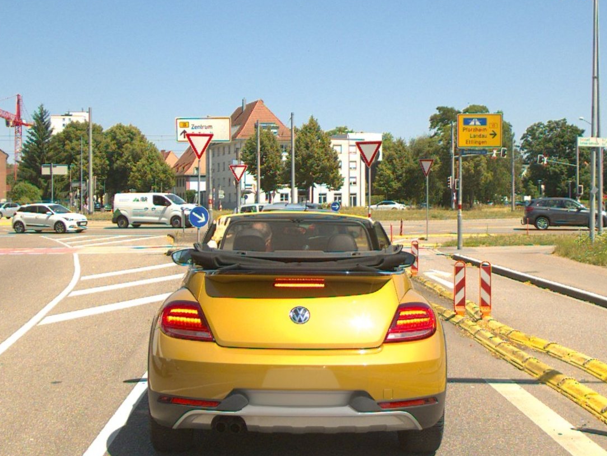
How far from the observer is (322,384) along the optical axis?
4.88 meters

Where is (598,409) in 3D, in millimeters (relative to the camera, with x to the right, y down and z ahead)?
(2197, 1286, 6753)

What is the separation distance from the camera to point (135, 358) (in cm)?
892

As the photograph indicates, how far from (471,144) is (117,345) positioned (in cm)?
2248

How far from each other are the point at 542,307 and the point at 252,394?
388 inches

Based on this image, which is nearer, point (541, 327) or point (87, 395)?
point (87, 395)

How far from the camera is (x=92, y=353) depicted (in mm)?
9376

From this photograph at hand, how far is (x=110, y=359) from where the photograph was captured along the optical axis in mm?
8984

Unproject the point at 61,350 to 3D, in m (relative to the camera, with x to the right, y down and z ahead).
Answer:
(-2.55, 1.22, 9.57)

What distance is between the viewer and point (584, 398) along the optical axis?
22.7 feet

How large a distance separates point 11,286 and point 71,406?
11.9m

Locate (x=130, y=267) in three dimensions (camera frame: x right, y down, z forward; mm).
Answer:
(-4155, 906, 21797)

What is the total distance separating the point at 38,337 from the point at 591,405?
642 cm

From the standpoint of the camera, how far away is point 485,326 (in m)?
11.4

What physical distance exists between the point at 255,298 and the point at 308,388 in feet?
2.08

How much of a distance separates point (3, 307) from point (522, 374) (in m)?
8.83

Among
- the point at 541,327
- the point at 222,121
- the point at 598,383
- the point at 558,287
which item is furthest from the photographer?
the point at 222,121

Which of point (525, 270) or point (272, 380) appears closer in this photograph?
point (272, 380)

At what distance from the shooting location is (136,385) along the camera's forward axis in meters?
7.61

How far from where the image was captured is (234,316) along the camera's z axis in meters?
4.99

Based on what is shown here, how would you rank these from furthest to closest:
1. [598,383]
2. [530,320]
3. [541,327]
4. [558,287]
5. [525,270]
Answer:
[525,270] > [558,287] > [530,320] > [541,327] > [598,383]

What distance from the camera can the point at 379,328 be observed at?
5.01 meters

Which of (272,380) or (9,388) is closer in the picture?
(272,380)
